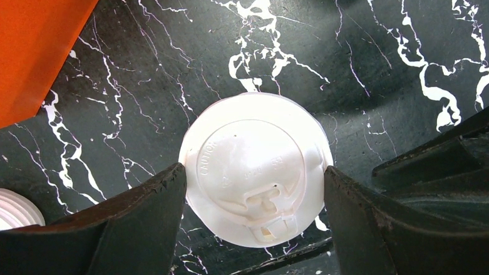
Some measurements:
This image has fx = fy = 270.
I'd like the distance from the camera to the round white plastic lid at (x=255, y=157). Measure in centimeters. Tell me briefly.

Estimated at 14.5 cm.

